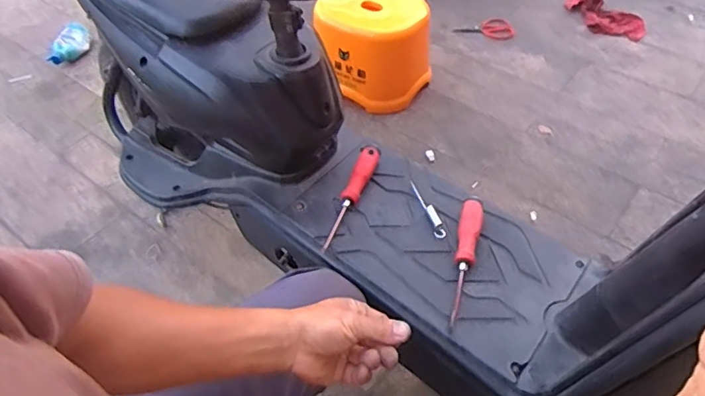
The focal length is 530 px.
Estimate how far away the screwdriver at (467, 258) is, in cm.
73.7
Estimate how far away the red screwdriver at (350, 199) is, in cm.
80.7
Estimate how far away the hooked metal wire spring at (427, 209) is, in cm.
80.6
